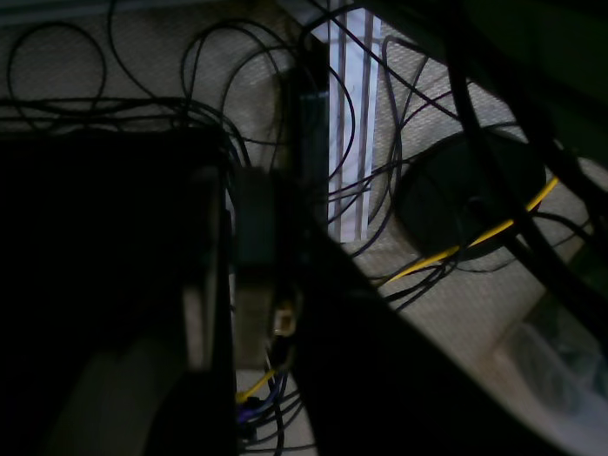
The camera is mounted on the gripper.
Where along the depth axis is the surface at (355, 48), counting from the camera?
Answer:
Its depth is about 24.2 inches.
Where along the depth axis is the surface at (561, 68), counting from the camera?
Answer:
Its depth is about 7.8 inches.
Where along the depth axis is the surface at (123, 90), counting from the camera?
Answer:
Its depth is about 24.6 inches.
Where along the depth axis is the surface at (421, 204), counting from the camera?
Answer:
Its depth is about 29.9 inches.
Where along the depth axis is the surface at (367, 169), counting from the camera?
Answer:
Its depth is about 28.3 inches.
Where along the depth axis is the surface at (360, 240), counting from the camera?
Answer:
Its depth is about 31.0 inches.
